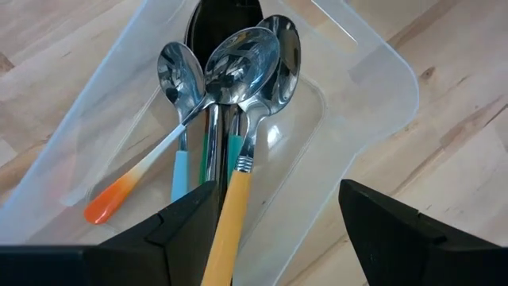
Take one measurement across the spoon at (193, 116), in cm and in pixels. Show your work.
True size ≈ 17.2 cm
Edges: (97, 223), (272, 31)
Size in the image = sqrt((272 - 97)^2 + (223 - 31)^2) = 260 px
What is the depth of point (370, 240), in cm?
8.3
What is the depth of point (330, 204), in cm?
22.5
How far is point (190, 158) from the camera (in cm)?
19.0
